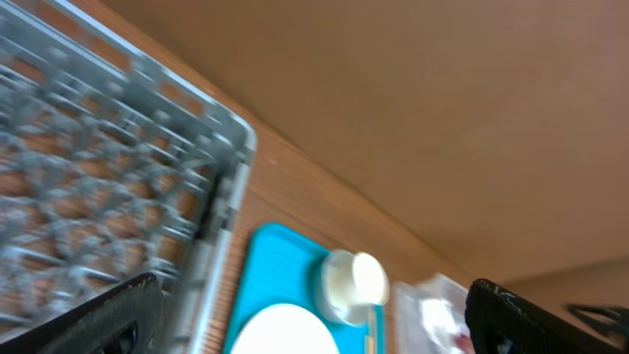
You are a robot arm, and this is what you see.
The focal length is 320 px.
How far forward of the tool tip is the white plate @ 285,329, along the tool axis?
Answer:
23.4 centimeters
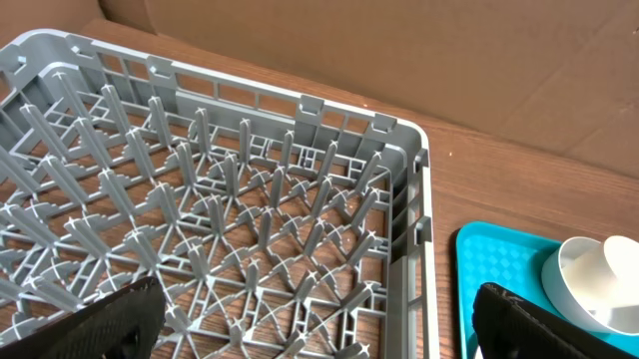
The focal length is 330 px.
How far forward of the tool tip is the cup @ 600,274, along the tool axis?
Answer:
21.5 centimeters
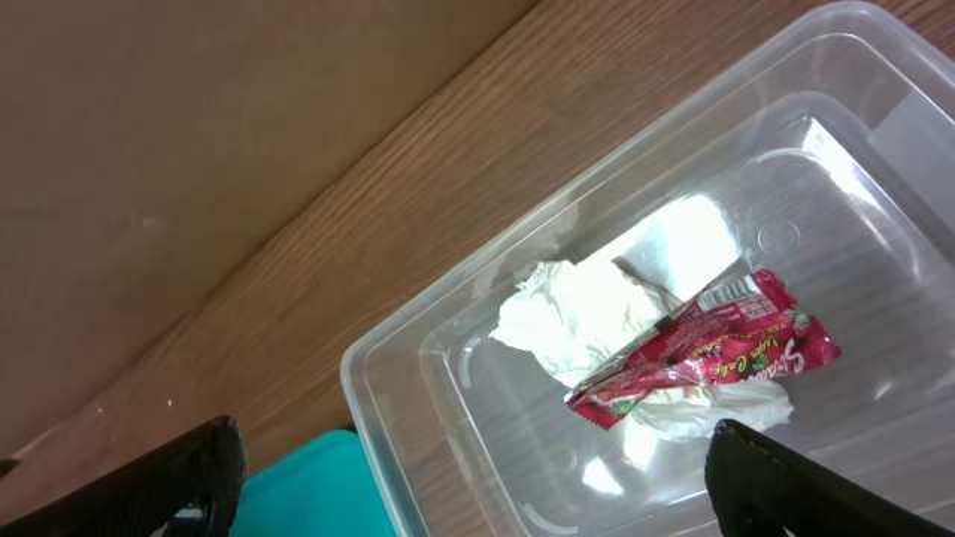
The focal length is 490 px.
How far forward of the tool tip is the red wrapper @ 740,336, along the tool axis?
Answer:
14.0 centimeters
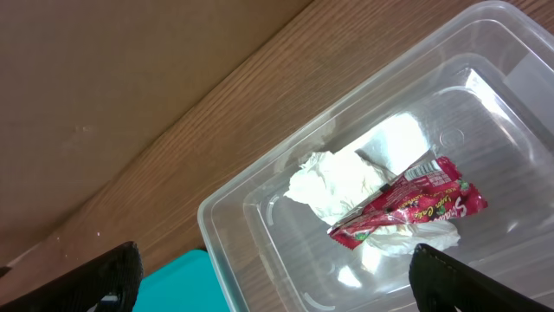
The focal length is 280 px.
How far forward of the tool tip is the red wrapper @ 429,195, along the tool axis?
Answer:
14.0 centimeters
